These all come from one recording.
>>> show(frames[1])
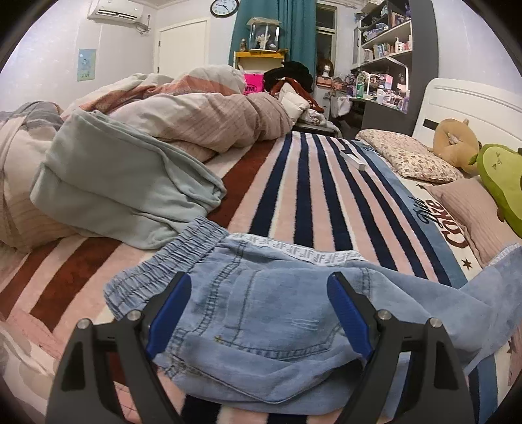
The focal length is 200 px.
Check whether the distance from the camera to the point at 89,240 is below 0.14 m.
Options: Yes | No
No
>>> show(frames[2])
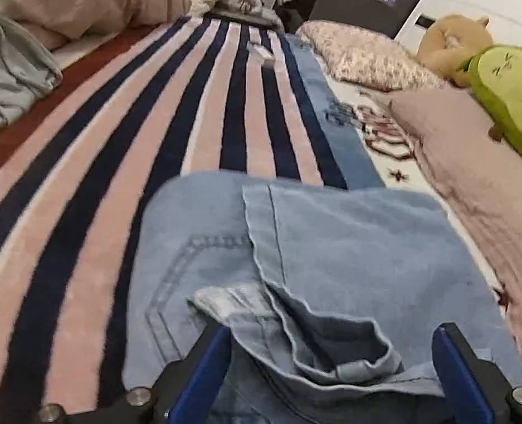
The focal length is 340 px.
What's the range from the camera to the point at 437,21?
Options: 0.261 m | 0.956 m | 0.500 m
0.956 m
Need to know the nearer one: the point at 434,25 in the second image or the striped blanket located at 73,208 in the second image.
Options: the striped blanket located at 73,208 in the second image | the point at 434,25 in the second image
the striped blanket located at 73,208 in the second image
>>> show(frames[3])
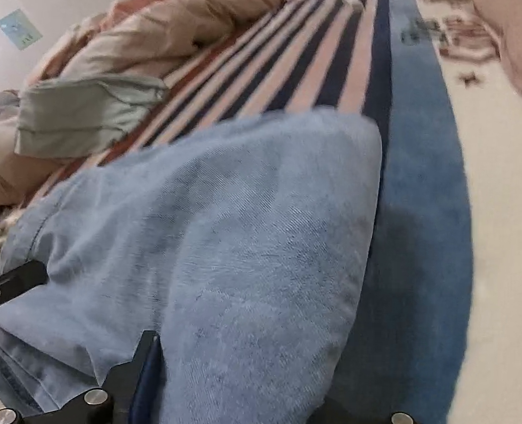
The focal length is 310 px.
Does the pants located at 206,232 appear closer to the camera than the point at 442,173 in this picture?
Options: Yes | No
Yes
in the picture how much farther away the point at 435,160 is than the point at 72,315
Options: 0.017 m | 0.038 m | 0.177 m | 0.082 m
0.082 m
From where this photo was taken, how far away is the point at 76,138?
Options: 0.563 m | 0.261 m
0.563 m
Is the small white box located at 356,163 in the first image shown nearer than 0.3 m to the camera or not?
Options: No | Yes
No
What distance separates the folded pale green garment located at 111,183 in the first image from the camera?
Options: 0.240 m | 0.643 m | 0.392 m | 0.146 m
0.240 m
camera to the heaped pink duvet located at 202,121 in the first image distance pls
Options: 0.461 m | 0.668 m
0.461 m
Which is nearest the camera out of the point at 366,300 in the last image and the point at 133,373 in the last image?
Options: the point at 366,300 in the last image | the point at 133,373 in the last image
the point at 133,373 in the last image
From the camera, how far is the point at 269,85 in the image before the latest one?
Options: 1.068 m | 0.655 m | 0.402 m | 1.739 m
0.655 m
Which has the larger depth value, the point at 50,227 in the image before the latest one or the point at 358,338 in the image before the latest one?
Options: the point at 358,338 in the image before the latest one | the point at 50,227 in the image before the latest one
the point at 50,227 in the image before the latest one
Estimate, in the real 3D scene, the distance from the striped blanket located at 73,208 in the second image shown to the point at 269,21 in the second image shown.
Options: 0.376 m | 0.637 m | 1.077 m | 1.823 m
1.823 m
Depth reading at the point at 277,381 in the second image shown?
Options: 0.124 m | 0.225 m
0.124 m
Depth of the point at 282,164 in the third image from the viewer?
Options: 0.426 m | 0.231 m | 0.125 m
0.125 m
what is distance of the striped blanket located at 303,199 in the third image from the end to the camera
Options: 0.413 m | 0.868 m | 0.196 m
0.413 m
